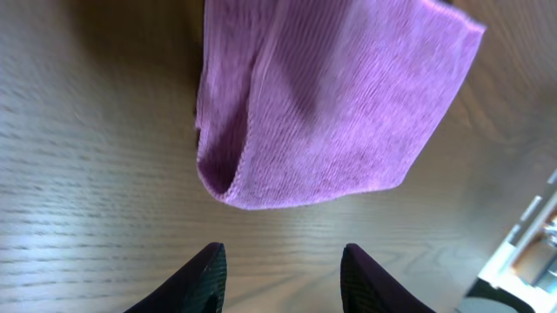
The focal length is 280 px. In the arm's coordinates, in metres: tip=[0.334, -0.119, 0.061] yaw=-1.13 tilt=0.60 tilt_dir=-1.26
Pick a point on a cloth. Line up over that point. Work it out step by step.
Cloth: pixel (333, 75)
Where the gripper would land: (227, 196)
Gap right in the picture ≈ 0.053 m
Gap up in the picture ≈ 0.046 m
Picture right, in the arm's axes = (cos(yaw), sin(yaw)) = (cos(-1.13), sin(-1.13)) = (0.427, -0.904)
Picture up, in the arm's axes = (-sin(yaw), cos(yaw)) = (0.904, 0.427)
Move = gap right · picture right + gap up · picture up = 0.053 · (0.427, -0.904) + 0.046 · (0.904, 0.427) = (0.064, -0.028) m
New position = tip + move = (0.334, -0.119) + (0.064, -0.028) = (0.398, -0.147) m
Length of the move = √(0.064² + (-0.028)²) = 0.070 m
Lined up before the move (within 0.02 m)? 0.070 ≥ 0.02, so no
